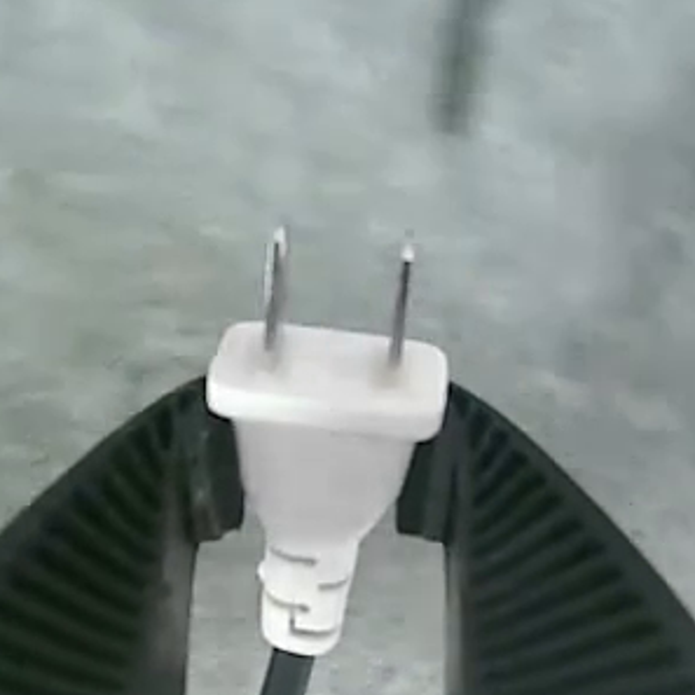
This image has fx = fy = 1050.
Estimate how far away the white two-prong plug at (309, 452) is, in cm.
12.0
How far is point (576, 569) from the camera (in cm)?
9.6
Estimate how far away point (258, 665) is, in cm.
26.9
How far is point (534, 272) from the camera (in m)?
0.224
